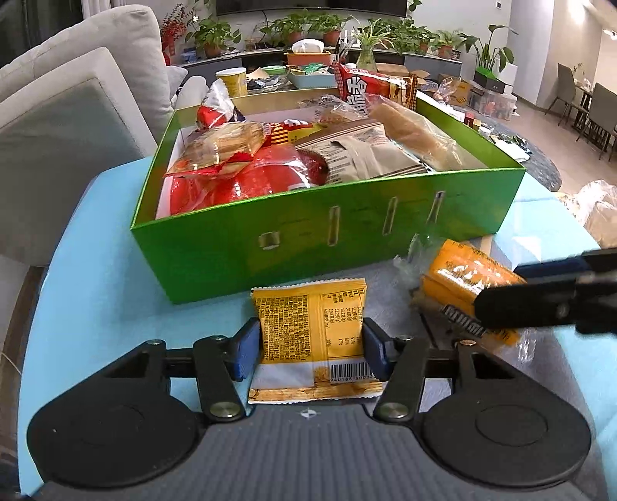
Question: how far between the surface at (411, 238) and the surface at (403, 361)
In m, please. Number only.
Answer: 0.124

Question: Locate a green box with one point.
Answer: (308, 239)

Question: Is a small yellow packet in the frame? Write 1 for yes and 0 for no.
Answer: 1

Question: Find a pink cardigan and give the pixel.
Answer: Not in view.

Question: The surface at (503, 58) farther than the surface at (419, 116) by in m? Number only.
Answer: 1.571

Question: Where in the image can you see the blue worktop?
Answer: (96, 269)

